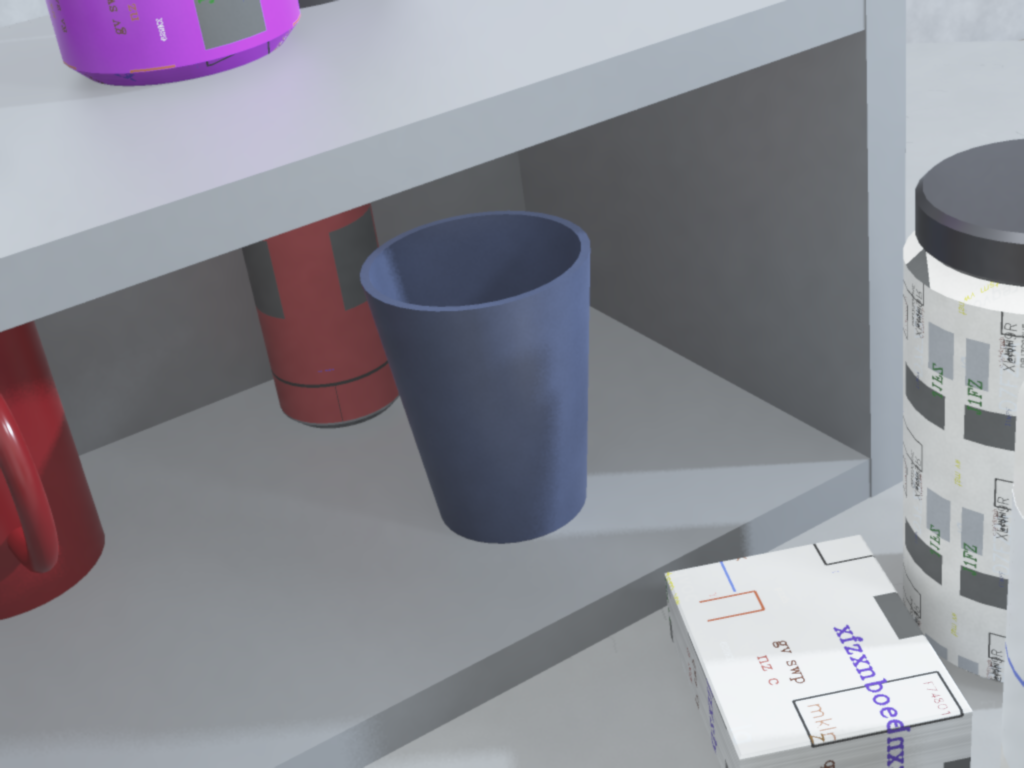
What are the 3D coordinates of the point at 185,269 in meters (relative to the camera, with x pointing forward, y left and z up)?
(0.591, 0.134, 0.047)

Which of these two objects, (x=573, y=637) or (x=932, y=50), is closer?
(x=573, y=637)

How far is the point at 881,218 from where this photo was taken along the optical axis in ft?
1.559

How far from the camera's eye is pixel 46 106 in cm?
42.6

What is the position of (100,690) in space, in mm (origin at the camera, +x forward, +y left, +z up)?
(461, 132, -98)

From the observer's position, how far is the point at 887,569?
48.9 centimetres

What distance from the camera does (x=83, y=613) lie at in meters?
0.499

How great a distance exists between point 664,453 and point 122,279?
253 millimetres

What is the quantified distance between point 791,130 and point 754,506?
13.0 cm

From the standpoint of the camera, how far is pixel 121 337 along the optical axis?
23.11 inches

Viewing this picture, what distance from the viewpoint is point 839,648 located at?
417 millimetres

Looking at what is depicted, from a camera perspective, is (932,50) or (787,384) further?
(932,50)

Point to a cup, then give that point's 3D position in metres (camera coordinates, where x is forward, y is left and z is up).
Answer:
(491, 365), at (0.457, 0.007, 0.006)

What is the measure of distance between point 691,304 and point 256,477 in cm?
18.6

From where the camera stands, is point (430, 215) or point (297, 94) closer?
point (297, 94)

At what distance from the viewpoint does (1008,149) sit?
0.409 meters

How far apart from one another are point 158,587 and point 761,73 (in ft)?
0.902

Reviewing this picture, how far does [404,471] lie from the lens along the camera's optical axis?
1.810 feet
